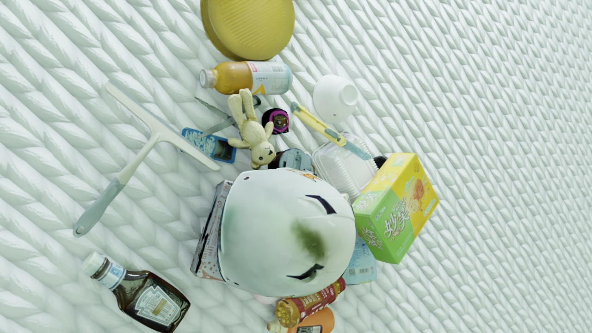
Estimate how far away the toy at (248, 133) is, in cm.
82.5
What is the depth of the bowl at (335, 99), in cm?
98.7
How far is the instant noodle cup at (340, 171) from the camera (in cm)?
98.9
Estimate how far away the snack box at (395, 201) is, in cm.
96.5
